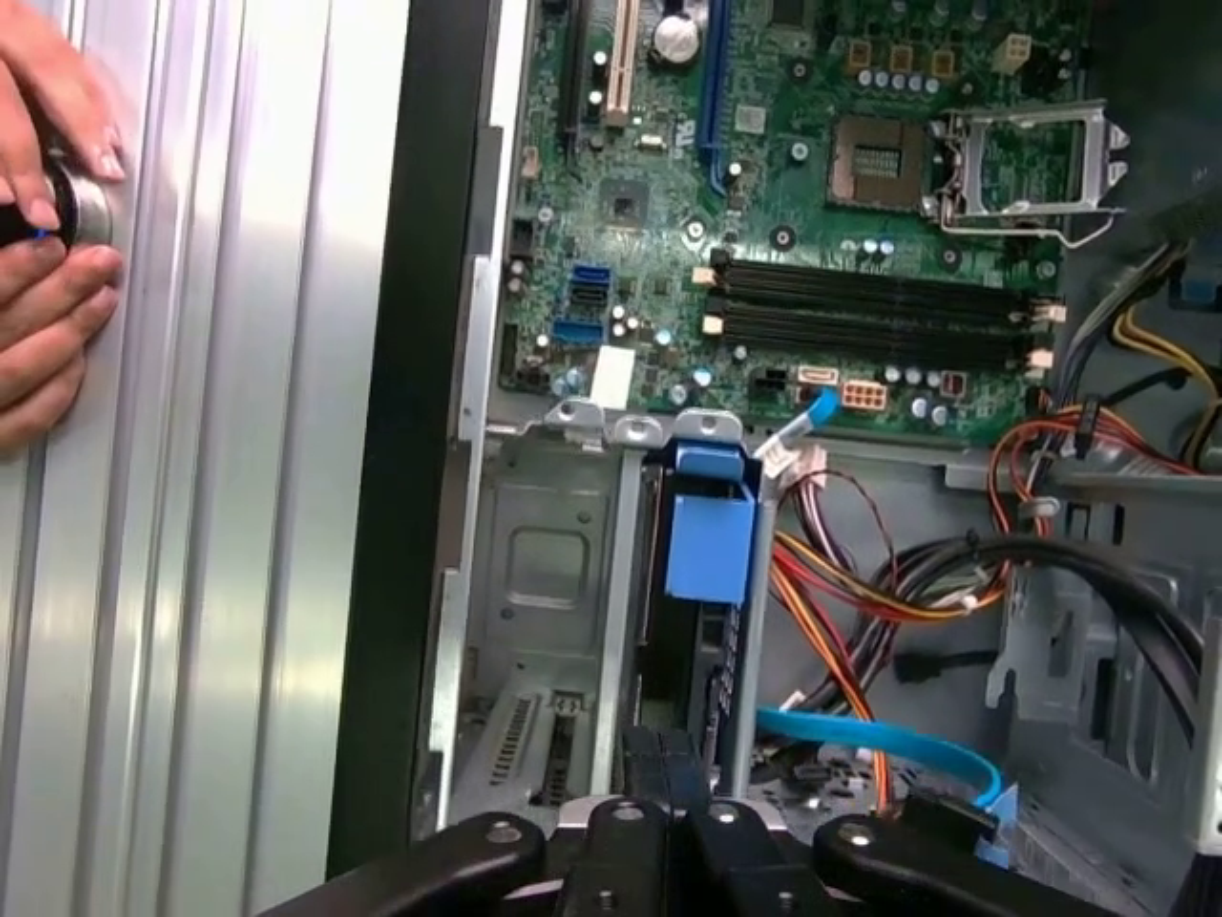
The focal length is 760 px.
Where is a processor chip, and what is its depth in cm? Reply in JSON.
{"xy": [875, 172], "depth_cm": 33.1}
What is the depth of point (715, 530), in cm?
19.3
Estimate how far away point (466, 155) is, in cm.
17.6
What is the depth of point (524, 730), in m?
0.289
